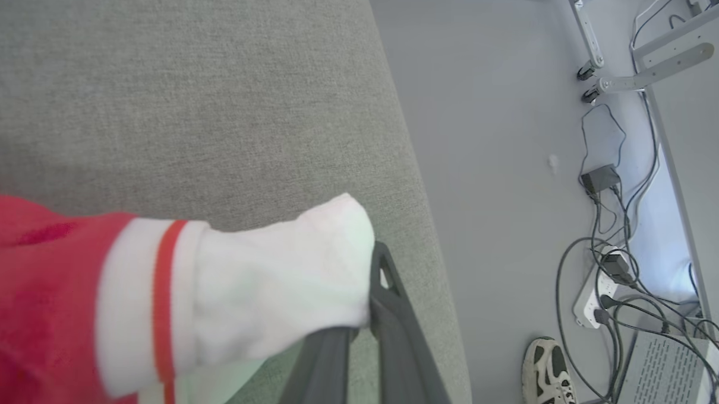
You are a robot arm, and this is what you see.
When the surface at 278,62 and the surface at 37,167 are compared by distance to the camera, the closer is the surface at 37,167.
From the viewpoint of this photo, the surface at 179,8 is 0.18 m away.
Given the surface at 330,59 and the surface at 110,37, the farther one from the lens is the surface at 330,59.
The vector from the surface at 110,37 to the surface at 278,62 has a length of 0.09 m.
